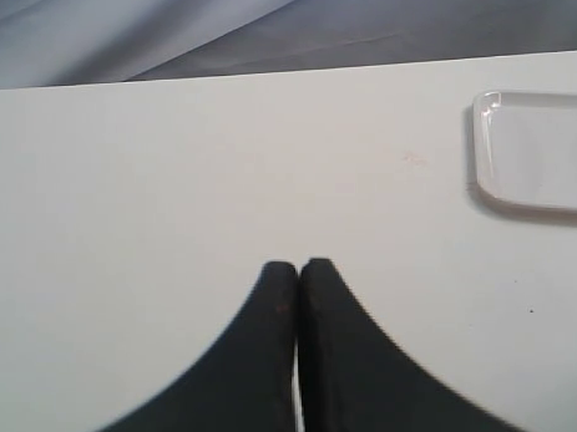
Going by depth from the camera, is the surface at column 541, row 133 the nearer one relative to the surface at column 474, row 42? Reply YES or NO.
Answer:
YES
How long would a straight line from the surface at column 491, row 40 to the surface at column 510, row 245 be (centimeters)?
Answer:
92.7
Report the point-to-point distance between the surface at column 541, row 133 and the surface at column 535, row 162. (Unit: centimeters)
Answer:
5.0
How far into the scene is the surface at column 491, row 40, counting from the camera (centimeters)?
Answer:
122.1
